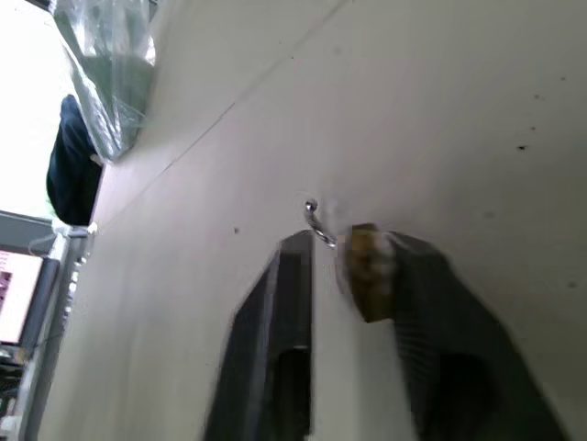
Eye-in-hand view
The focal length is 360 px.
range to the spot at pixel <406, 267>:
7.8 centimetres
range to the spot at pixel <126, 342>:
31.1 centimetres
range to the spot at pixel <413, 212>:
10.2 centimetres
range to the spot at pixel <363, 206>:
11.8 centimetres
range to the spot at pixel <196, 162>:
27.2 centimetres
